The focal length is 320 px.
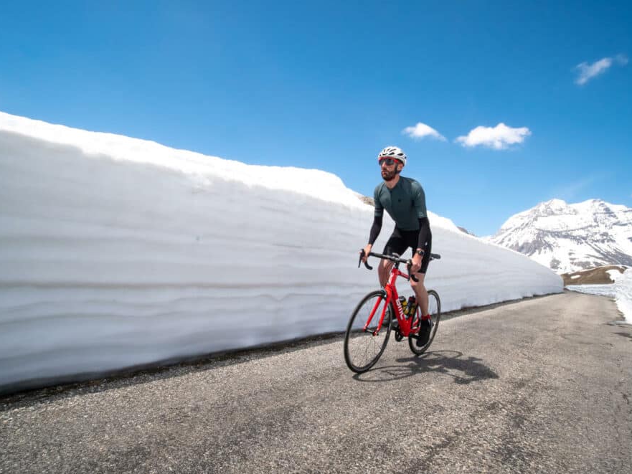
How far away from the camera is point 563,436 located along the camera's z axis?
2.12 meters

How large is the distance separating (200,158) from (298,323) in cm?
297

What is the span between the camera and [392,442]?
6.20ft

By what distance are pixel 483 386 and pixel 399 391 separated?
830 mm

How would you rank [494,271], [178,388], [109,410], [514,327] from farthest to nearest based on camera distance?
1. [494,271]
2. [514,327]
3. [178,388]
4. [109,410]

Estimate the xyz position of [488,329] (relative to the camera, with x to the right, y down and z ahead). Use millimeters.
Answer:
(3004, 1626, 5719)

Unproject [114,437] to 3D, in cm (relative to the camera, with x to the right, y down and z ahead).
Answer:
(-113, 113, 177)

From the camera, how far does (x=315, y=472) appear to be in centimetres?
158

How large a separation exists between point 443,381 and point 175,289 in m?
2.64

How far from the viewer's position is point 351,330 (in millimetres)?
2931

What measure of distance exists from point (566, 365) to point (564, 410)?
5.36ft

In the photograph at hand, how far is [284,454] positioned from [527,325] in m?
6.41

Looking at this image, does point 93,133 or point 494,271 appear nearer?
point 93,133

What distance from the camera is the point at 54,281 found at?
235 centimetres

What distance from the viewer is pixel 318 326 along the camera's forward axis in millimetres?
4570

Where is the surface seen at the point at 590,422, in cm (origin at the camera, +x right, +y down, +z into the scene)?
(196, 133, 236)

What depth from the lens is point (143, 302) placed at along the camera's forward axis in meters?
2.82

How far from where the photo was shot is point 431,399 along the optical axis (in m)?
2.54

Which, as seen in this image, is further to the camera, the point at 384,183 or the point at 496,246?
the point at 496,246

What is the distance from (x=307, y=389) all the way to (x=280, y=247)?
1912 millimetres

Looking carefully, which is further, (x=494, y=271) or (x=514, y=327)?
(x=494, y=271)

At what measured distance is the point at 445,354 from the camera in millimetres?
3936

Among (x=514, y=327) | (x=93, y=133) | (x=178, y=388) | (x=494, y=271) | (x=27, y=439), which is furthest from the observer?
(x=494, y=271)
